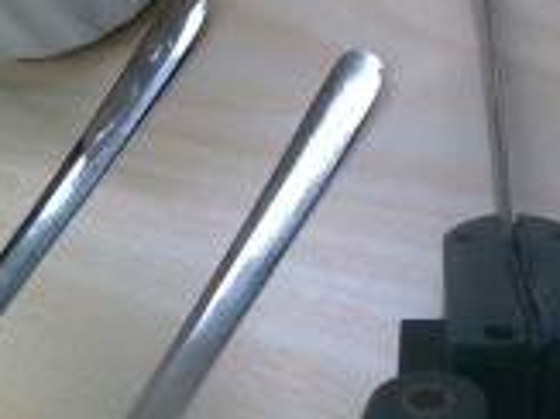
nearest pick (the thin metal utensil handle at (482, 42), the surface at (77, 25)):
the thin metal utensil handle at (482, 42)
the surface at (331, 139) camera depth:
13.7cm
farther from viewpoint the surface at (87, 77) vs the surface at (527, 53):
the surface at (87, 77)
